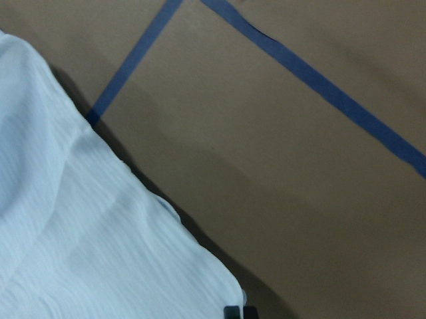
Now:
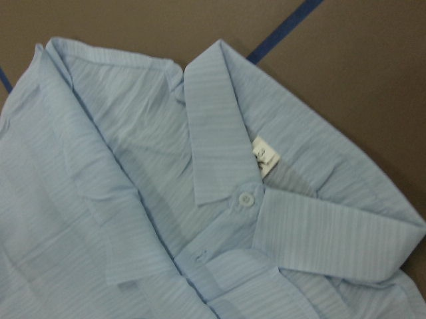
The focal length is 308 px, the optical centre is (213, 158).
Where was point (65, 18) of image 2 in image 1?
out of view
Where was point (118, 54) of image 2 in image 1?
out of view
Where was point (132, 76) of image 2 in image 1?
out of view
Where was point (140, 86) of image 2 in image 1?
out of view
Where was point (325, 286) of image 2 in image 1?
out of view
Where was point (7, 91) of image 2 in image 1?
out of view
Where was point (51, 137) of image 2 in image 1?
out of view
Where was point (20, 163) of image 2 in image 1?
out of view
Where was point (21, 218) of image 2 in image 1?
out of view
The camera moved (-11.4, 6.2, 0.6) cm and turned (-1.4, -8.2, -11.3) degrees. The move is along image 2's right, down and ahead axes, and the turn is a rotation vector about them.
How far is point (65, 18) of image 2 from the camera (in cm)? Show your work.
Same point in image 1: out of view, so can't triangulate
Depth: about 32.2 cm
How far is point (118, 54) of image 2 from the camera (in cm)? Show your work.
Same point in image 1: out of view, so can't triangulate
Depth: about 29.3 cm
